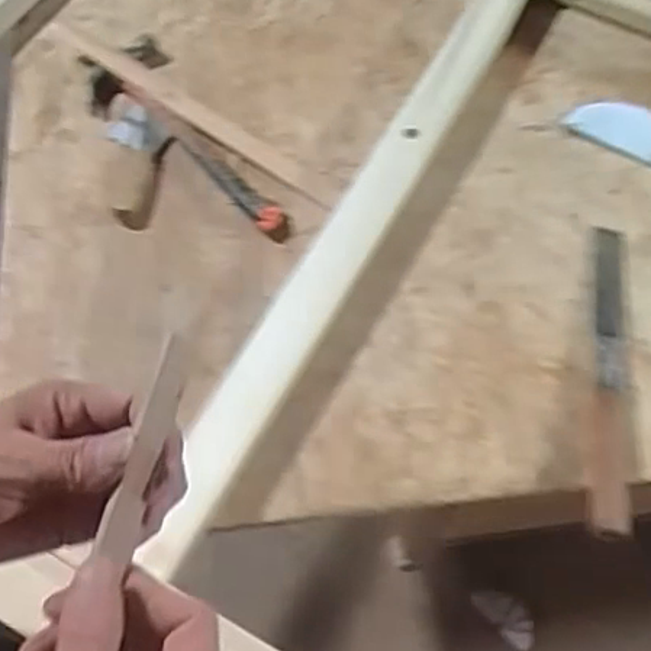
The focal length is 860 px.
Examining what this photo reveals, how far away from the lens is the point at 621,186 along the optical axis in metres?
0.851

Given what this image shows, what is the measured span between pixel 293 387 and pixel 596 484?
25.8cm

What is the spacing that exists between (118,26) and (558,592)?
1.120 metres

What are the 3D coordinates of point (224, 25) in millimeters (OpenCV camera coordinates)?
(-119, -351, 988)

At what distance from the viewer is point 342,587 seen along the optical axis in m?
1.522

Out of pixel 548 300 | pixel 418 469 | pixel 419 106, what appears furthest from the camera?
pixel 419 106

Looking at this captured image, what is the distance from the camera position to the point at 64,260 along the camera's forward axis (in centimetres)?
80.6

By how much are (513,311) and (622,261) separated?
11.7cm

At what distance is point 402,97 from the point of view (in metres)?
0.901

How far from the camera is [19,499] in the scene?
0.367m

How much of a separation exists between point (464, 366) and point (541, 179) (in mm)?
231

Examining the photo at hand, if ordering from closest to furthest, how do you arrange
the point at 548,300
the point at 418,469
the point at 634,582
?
the point at 418,469, the point at 548,300, the point at 634,582

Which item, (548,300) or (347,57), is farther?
(347,57)

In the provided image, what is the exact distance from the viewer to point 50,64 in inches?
36.85

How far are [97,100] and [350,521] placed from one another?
2.956ft

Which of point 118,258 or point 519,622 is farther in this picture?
point 519,622

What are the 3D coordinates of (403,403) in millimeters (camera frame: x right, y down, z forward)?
(66, 66, 737)

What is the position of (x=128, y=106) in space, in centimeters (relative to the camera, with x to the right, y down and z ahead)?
(-20.7, -23.0, 88.8)

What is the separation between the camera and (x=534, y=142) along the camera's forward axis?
88.7 centimetres

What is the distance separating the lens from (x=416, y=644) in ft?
4.818

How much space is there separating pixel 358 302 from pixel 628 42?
439 mm

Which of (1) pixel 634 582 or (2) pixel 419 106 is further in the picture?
(1) pixel 634 582

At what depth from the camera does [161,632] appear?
14.11 inches
